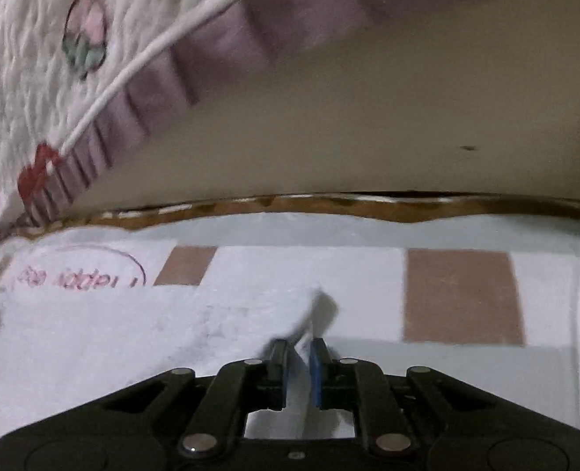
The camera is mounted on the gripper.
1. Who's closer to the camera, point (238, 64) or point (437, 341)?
point (437, 341)
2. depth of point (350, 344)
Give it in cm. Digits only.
15.9
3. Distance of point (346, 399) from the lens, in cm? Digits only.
8.8
